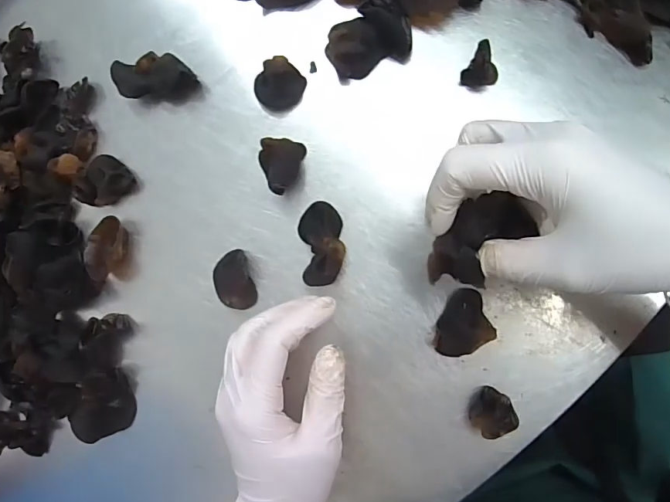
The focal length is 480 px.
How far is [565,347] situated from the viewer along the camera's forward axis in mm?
274

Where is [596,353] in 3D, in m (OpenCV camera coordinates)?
(0.172, 0.060, 0.270)

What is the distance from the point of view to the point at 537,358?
275 millimetres

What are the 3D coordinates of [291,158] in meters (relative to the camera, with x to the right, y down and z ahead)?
(-0.026, -0.058, 0.292)

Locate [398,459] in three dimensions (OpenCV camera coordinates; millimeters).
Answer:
(44, 133, 285)

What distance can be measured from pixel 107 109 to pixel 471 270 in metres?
0.285

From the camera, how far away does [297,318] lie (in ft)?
0.799

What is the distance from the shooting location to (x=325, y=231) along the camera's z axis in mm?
283

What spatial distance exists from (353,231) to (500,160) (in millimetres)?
128

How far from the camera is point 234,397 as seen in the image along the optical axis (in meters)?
0.233

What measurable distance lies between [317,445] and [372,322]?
90 mm

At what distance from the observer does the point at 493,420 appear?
0.258 m

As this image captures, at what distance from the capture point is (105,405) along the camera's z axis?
0.286 metres

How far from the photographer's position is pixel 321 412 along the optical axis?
23.2cm

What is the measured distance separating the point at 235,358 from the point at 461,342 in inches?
5.15

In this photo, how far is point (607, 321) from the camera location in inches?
10.76
